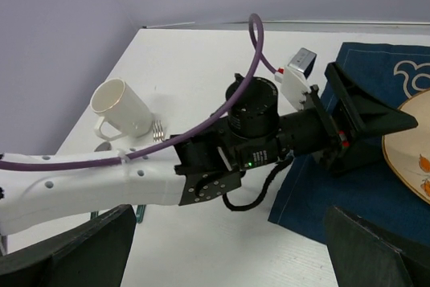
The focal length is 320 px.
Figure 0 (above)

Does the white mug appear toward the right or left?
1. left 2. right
1
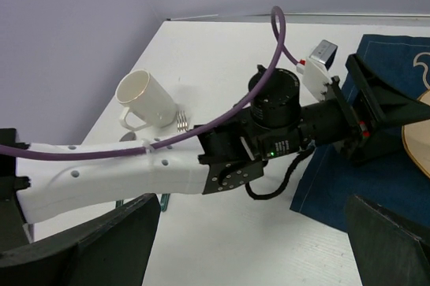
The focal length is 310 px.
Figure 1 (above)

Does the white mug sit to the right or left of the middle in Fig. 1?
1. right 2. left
2
